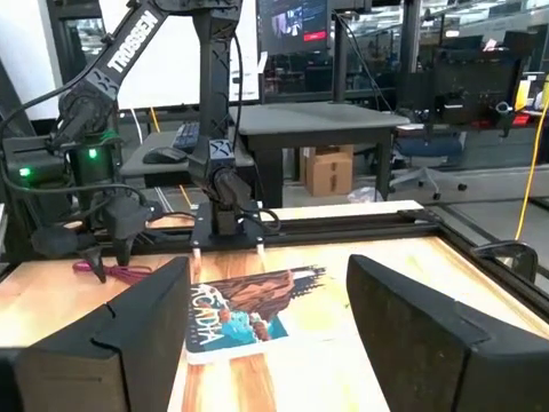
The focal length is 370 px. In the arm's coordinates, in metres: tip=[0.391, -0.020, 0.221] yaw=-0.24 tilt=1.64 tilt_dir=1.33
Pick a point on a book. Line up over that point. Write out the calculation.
Book: pixel (255, 313)
Where the gripper would land: below the picture
Offset right in the picture ≈ 0.002 m
Offset up in the picture ≈ 0.293 m
Picture right, in the arm's axes = (cos(yaw), sin(yaw)) = (cos(-0.24), sin(-0.24)) = (0.971, -0.238)
Picture up, in the arm's axes = (-sin(yaw), cos(yaw)) = (0.238, 0.971)
Move = offset right * picture right + offset up * picture up = 0.002 * (0.971, -0.238) + 0.293 * (0.238, 0.971) = (0.072, 0.284) m
Goal = tip + move = (0.391, -0.020) + (0.072, 0.284) = (0.463, 0.264) m
Length of the move = sqrt(0.072^2 + 0.284^2) = 0.293 m
Lined up before the move (within 0.02 m)? 0.293 >= 0.02, so no
